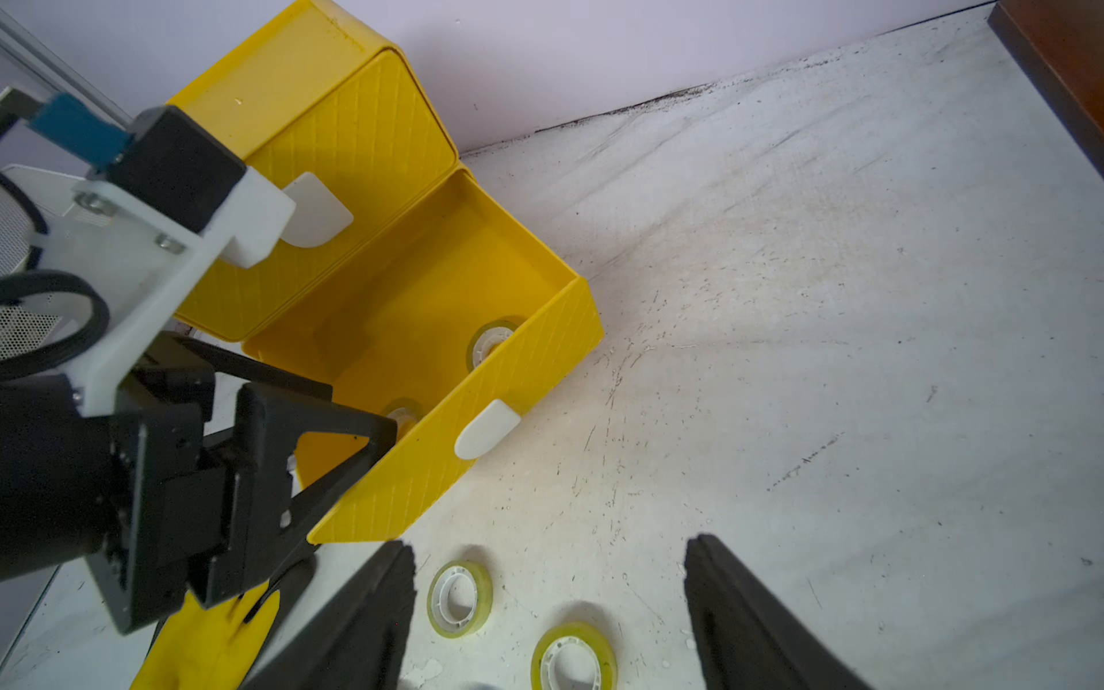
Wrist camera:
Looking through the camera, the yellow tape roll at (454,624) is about 26 cm away.
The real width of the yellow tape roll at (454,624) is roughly 5 cm.
